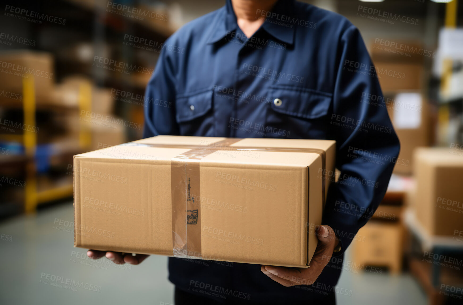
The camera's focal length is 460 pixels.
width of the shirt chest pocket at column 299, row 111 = 4.9 inches.
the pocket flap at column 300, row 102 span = 4.9 inches.
